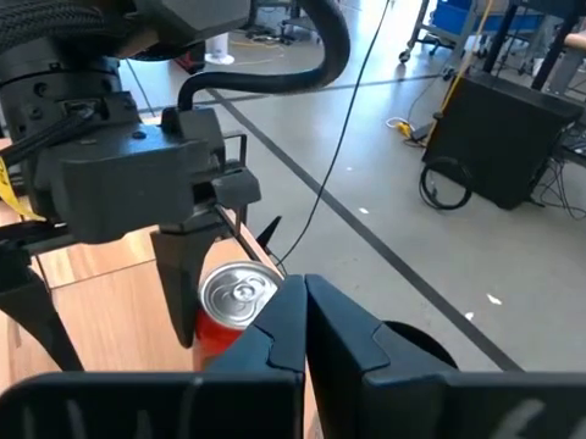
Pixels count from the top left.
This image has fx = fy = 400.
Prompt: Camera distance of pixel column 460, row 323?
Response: 1.575 metres

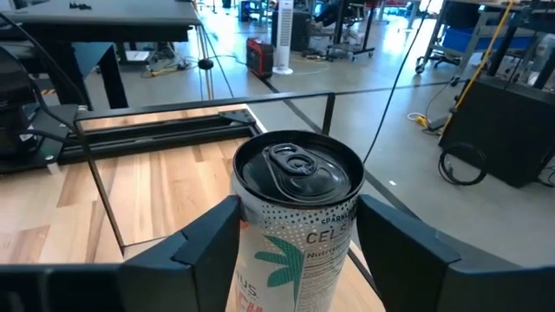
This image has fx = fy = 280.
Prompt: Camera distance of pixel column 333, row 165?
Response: 0.121 metres

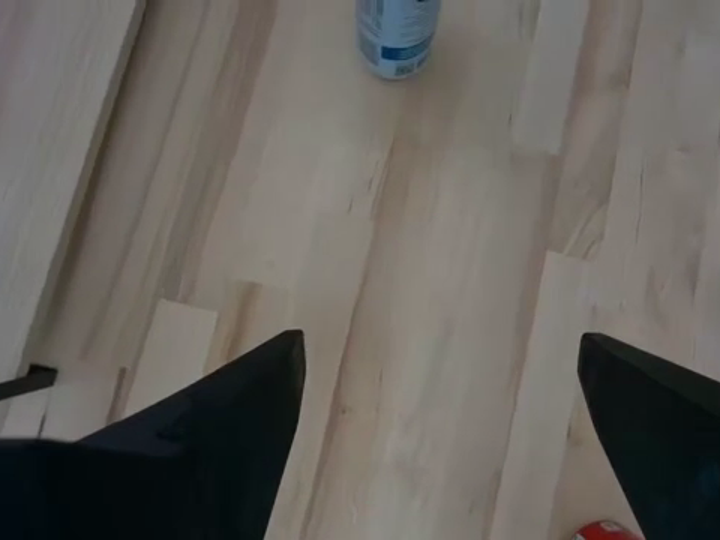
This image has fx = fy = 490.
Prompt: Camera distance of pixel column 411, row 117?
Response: 0.380 metres

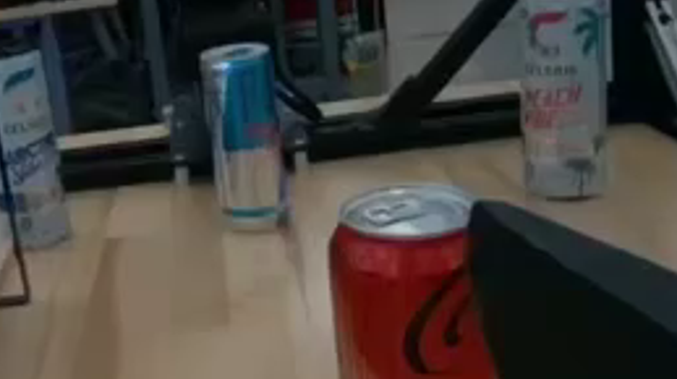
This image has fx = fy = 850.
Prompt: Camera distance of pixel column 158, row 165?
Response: 0.773 metres

